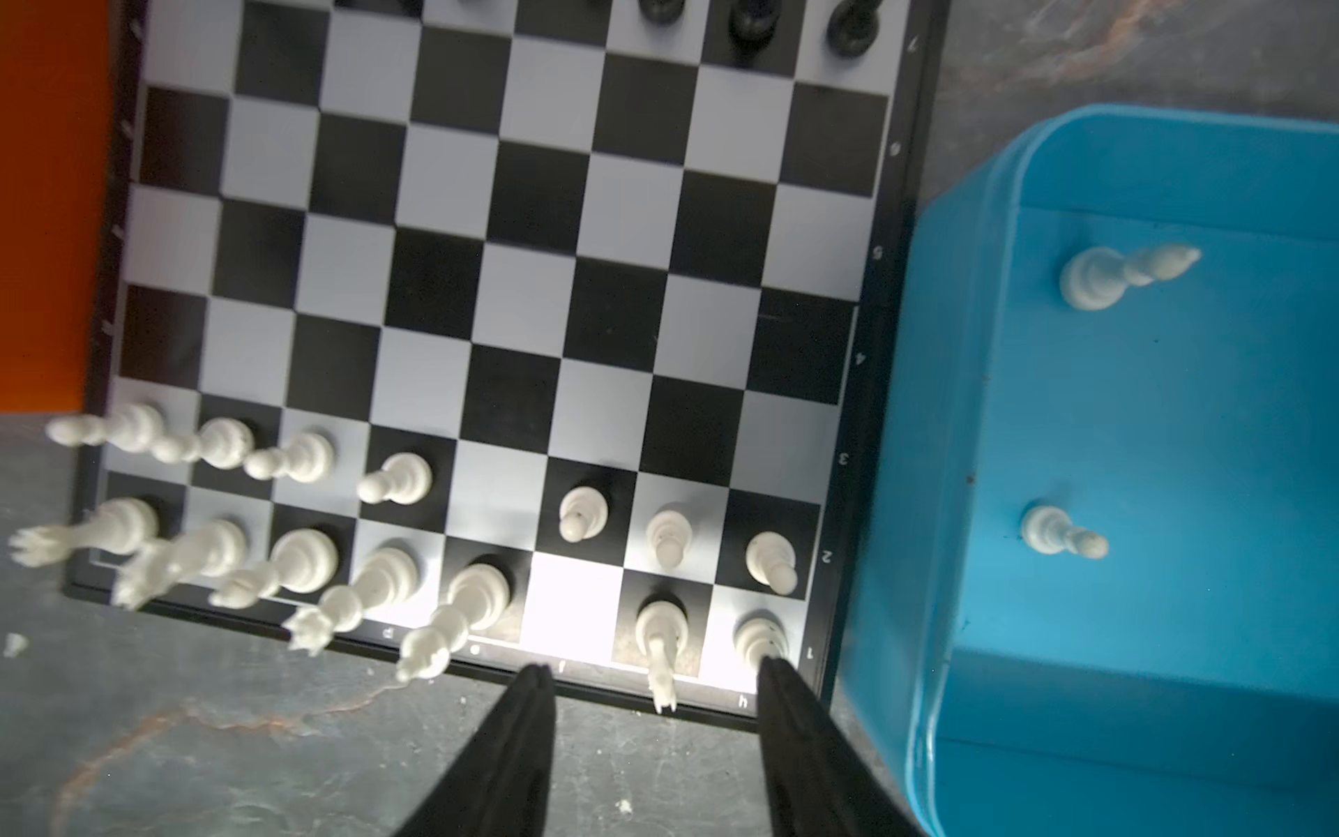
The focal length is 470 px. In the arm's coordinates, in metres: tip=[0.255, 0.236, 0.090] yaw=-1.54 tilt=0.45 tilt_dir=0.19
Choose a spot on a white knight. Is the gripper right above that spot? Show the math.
White knight: pixel (660, 629)
Where the gripper would land: (664, 568)
Error right in the picture ≈ 0.000 m
Error up in the picture ≈ -0.014 m
Picture right, in the arm's axes = (cos(yaw), sin(yaw)) = (cos(-1.54), sin(-1.54)) = (0.031, -1.000)
Picture up, in the arm's axes = (-sin(yaw), cos(yaw)) = (1.000, 0.031)
Move = error right * picture right + error up * picture up = 0.000 * (0.031, -1.000) + (-0.014) * (1.000, 0.031) = (-0.014, 0.000) m
Goal = tip + move = (0.255, 0.236) + (-0.014, 0.000) = (0.241, 0.236) m
Distance to move = sqrt((-0.014)^2 + 0.000^2) = 0.014 m
Lined up (within 0.02 m)? 0.014 < 0.02, so yes
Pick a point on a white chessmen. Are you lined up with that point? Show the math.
White chessmen: pixel (395, 479)
Where the gripper would land: (664, 568)
Error right in the picture ≈ -0.087 m
Error up in the picture ≈ 0.031 m
Picture right, in the arm's axes = (cos(yaw), sin(yaw)) = (cos(-1.54), sin(-1.54)) = (0.031, -1.000)
Picture up, in the arm's axes = (-sin(yaw), cos(yaw)) = (1.000, 0.031)
Move = error right * picture right + error up * picture up = -0.087 * (0.031, -1.000) + 0.031 * (1.000, 0.031) = (0.028, 0.088) m
Goal = tip + move = (0.255, 0.236) + (0.028, 0.088) = (0.283, 0.324) m
Distance to move = sqrt(0.028^2 + 0.088^2) = 0.092 m
Lined up (within 0.02 m)? 0.092 >= 0.02, so no
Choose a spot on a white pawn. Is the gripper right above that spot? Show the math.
White pawn: pixel (1061, 531)
Where the gripper would land: (664, 568)
Error right in the picture ≈ 0.136 m
Error up in the picture ≈ 0.011 m
Picture right, in the arm's axes = (cos(yaw), sin(yaw)) = (cos(-1.54), sin(-1.54)) = (0.031, -1.000)
Picture up, in the arm's axes = (-sin(yaw), cos(yaw)) = (1.000, 0.031)
Move = error right * picture right + error up * picture up = 0.136 * (0.031, -1.000) + 0.011 * (1.000, 0.031) = (0.015, -0.136) m
Goal = tip + move = (0.255, 0.236) + (0.015, -0.136) = (0.270, 0.100) m
Distance to move = sqrt(0.015^2 + (-0.136)^2) = 0.137 m
Lined up (within 0.02 m)? 0.137 >= 0.02, so no
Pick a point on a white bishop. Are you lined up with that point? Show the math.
White bishop: pixel (1124, 277)
Where the gripper would land: (664, 568)
Error right in the picture ≈ 0.147 m
Error up in the picture ≈ 0.090 m
Picture right, in the arm's axes = (cos(yaw), sin(yaw)) = (cos(-1.54), sin(-1.54)) = (0.031, -1.000)
Picture up, in the arm's axes = (-sin(yaw), cos(yaw)) = (1.000, 0.031)
Move = error right * picture right + error up * picture up = 0.147 * (0.031, -1.000) + 0.090 * (1.000, 0.031) = (0.095, -0.144) m
Goal = tip + move = (0.255, 0.236) + (0.095, -0.144) = (0.350, 0.092) m
Distance to move = sqrt(0.095^2 + (-0.144)^2) = 0.173 m
Lined up (within 0.02 m)? 0.173 >= 0.02, so no
